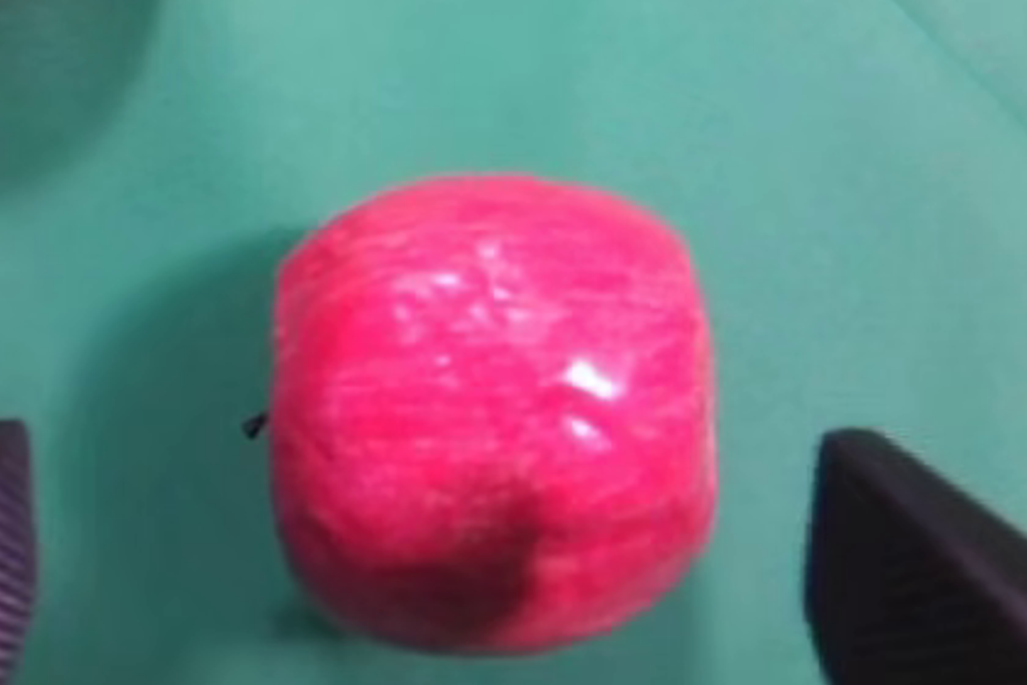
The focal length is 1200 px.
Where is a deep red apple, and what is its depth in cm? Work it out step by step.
Pixel: (495, 404)
Endpoints: (492, 177), (492, 651)
Span in the image = 651 - 177 = 474 px
True span: about 6.5 cm
Depth = focal length * true span / span in the image = 1200 * 6.5 / 474 = 16.5 cm
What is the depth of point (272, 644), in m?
0.223
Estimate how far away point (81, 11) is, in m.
0.247
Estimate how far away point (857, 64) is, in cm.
23.5
